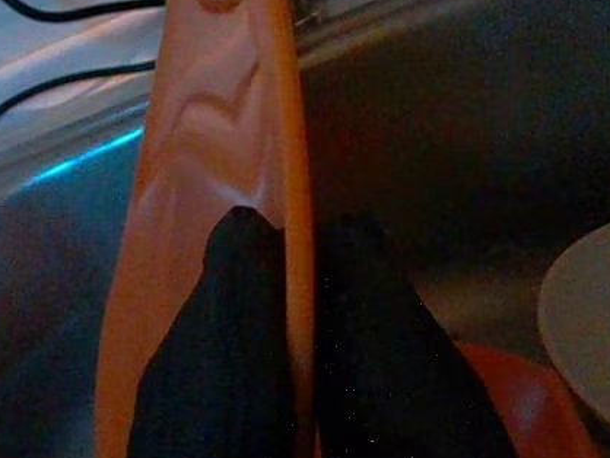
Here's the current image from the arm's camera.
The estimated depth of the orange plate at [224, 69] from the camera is 13 centimeters.
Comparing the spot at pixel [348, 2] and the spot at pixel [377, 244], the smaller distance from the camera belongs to the spot at pixel [377, 244].
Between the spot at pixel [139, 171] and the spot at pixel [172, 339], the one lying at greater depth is the spot at pixel [139, 171].
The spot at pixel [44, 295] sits 31 centimeters from the camera.
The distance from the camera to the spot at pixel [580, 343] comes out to 29 centimeters.
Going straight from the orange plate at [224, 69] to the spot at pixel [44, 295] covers 23 centimeters.
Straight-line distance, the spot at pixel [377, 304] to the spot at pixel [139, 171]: 17 centimeters.
